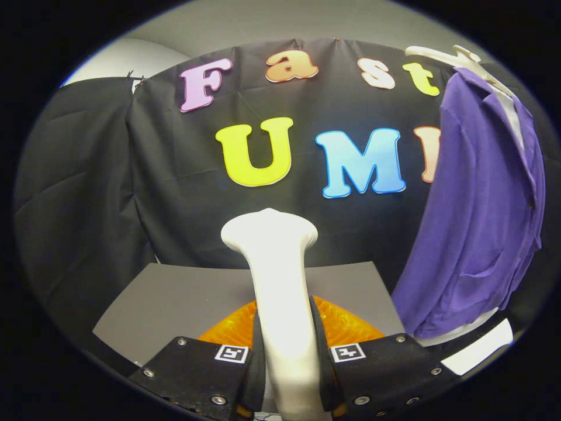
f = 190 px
Seen from the camera, the white plastic garment steamer @ 279,280 lies at a depth of 4.9 in.
Between the grey tabletop @ 173,299 and pixel 274,109, the greater distance from the camera belongs to pixel 274,109.
The distance from the camera to pixel 343,211 comes out to 30.2 in.
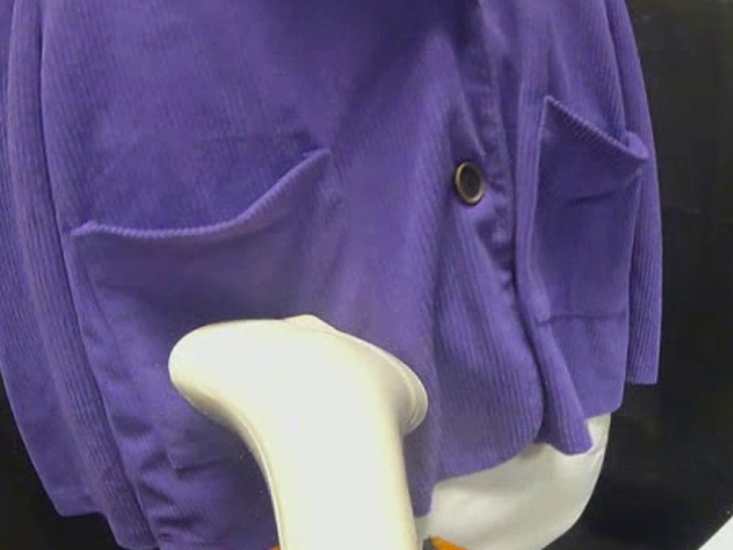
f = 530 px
Seen from the camera, the jacket @ 302,185 lies at a depth of 9.4 in.
Between pixel 639,271 and pixel 302,399, the greater distance from the camera belongs to pixel 639,271.
The distance from the camera to pixel 719,465 comes out to 24.9 in.
